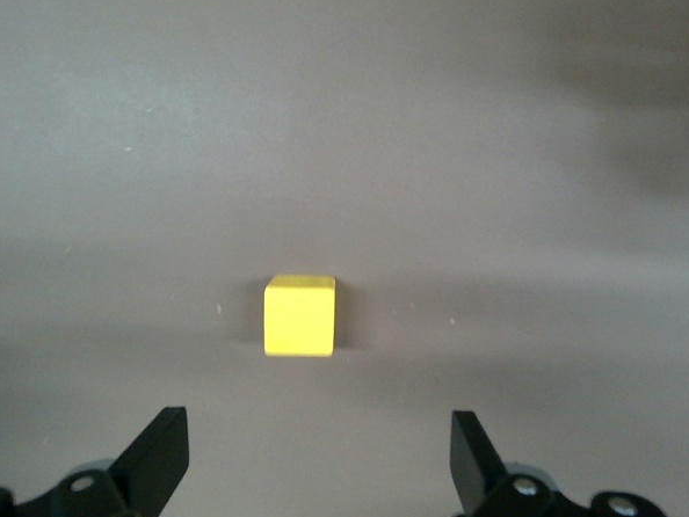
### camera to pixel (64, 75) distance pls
About 34.4 centimetres from the camera.

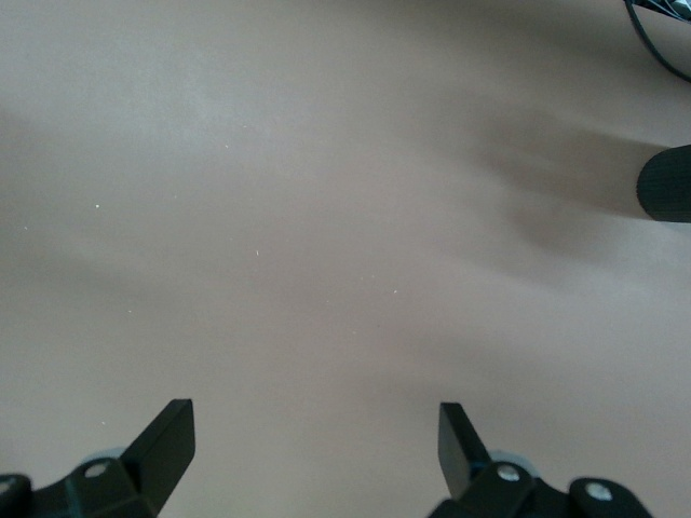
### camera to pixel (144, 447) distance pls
About 11.7 centimetres from the camera.

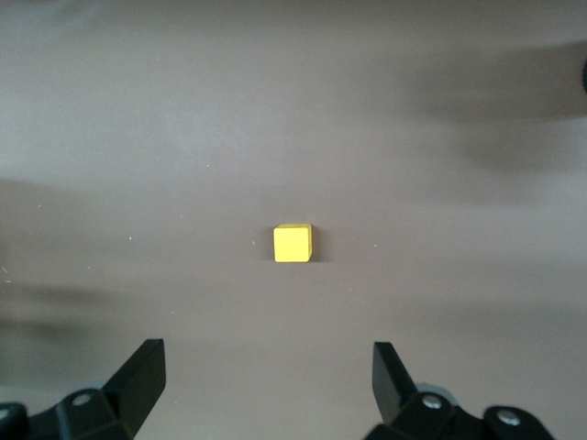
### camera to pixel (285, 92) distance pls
About 53.5 centimetres from the camera.

